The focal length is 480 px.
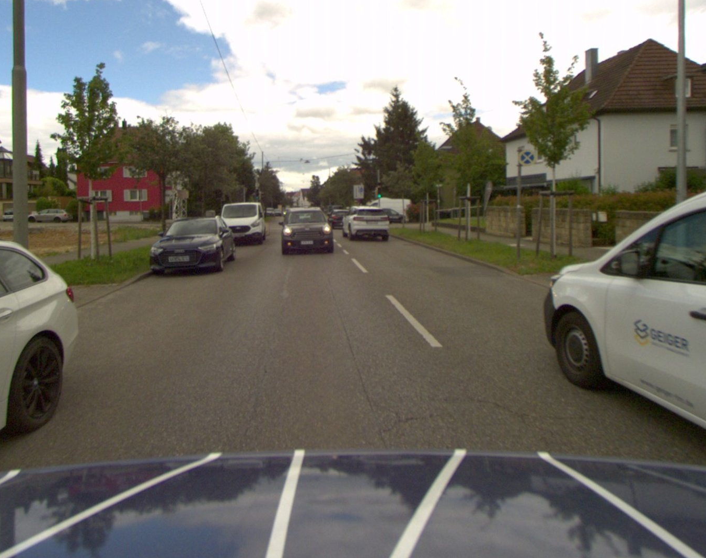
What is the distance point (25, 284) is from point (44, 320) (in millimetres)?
348

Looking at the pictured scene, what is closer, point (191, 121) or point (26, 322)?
point (26, 322)

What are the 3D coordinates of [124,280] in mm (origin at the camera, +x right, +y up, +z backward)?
(-5425, -48, -10732)

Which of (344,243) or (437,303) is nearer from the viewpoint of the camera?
(437,303)

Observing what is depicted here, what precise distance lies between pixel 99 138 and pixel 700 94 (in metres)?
31.9

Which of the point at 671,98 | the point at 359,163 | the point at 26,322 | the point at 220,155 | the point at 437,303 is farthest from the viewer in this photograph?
the point at 359,163

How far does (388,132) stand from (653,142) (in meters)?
31.6

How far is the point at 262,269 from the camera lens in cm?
1293

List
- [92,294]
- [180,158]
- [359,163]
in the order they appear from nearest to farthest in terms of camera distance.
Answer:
[92,294], [180,158], [359,163]

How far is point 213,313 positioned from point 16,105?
250 inches

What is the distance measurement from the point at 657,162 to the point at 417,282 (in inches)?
952

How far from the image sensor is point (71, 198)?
56.1m

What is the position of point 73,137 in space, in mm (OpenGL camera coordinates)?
(-6713, 3334, -10307)

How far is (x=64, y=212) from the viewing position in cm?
4664

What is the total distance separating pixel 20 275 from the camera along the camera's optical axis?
144 inches

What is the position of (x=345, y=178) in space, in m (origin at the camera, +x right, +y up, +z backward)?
(-1.32, 12.74, -59.28)

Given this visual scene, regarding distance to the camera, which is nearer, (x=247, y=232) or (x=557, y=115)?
(x=557, y=115)

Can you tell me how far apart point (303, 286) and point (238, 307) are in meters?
2.15

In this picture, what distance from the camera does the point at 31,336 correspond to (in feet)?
11.2

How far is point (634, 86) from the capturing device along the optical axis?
2821 cm

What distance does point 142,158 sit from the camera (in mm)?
17389

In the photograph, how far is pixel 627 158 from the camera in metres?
27.9

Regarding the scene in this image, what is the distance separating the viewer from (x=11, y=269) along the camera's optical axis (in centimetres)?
358
